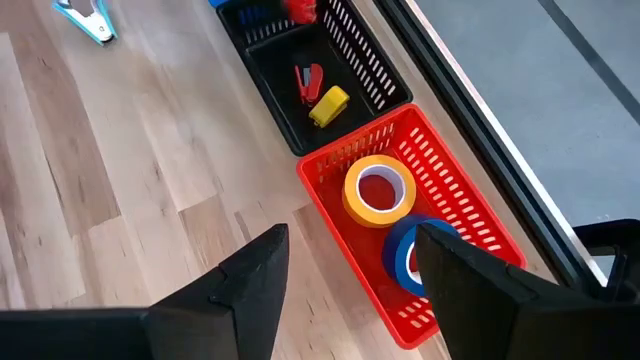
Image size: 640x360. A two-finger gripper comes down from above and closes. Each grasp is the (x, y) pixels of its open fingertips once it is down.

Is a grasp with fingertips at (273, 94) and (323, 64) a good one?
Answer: No

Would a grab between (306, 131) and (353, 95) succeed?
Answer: Yes

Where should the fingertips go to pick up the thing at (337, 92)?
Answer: [[314, 97], [343, 125]]

